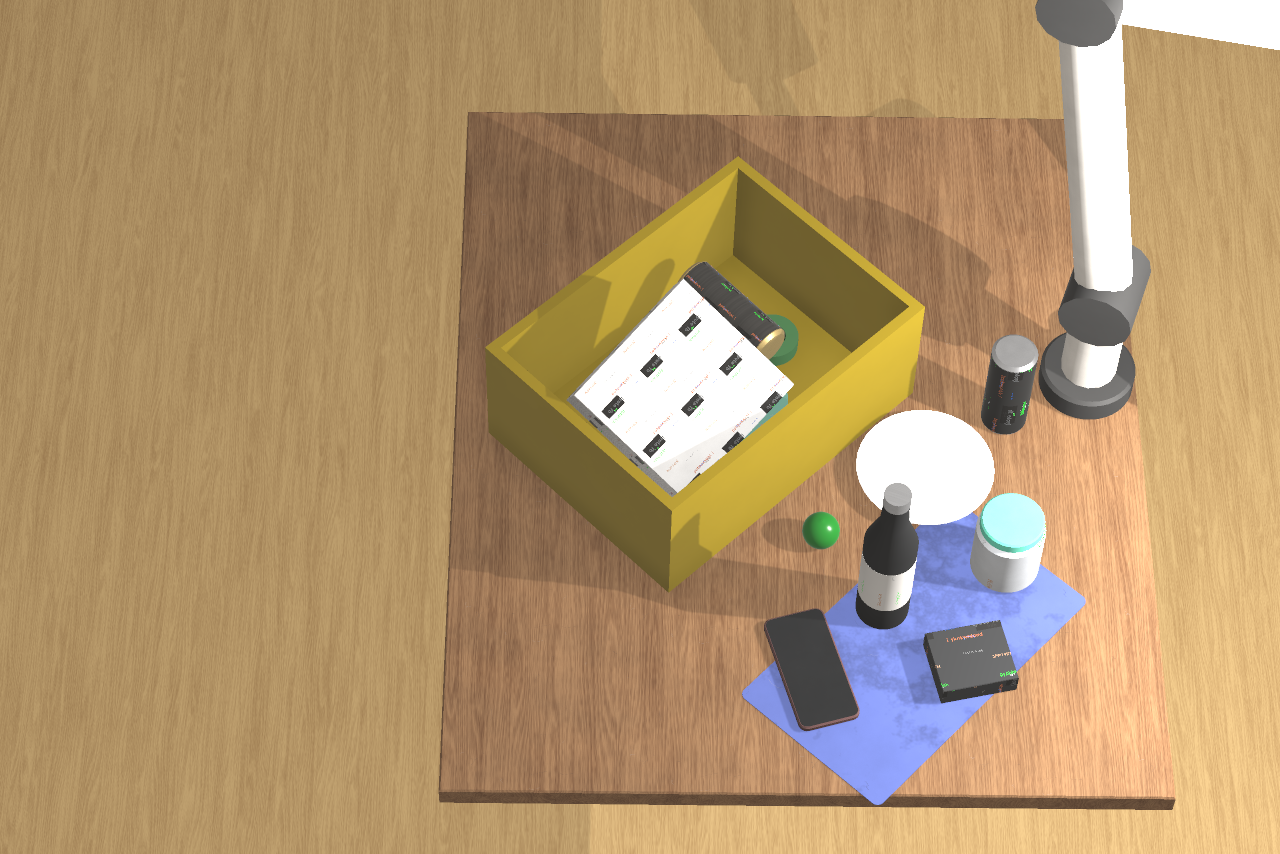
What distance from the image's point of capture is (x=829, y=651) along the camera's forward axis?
3.691m

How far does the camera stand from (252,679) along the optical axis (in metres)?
4.754

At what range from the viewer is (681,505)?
3611 millimetres

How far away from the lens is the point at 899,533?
3.579m

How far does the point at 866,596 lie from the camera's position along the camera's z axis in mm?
3677

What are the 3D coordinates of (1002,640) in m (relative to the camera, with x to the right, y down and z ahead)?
(0.402, 0.237, 3.681)

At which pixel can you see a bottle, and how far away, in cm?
(888, 562), 360.2 cm

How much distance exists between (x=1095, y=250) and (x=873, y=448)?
366mm

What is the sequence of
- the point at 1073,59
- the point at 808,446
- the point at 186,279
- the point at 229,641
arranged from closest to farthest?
the point at 1073,59 < the point at 808,446 < the point at 229,641 < the point at 186,279

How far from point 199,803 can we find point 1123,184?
1.737m

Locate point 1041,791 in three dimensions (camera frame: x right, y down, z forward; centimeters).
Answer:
(43.6, 39.6, 360.6)

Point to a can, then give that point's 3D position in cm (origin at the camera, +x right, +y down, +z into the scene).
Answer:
(735, 308), at (11.0, -13.6, 381.9)

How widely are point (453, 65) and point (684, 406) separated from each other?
1846mm

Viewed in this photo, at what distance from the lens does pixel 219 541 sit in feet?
16.023

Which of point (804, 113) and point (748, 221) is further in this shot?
point (804, 113)

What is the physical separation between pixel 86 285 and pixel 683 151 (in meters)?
1.390

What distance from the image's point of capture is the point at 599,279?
3.791 m

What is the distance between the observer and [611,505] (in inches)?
146.32

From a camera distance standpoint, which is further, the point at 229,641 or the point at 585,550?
the point at 229,641
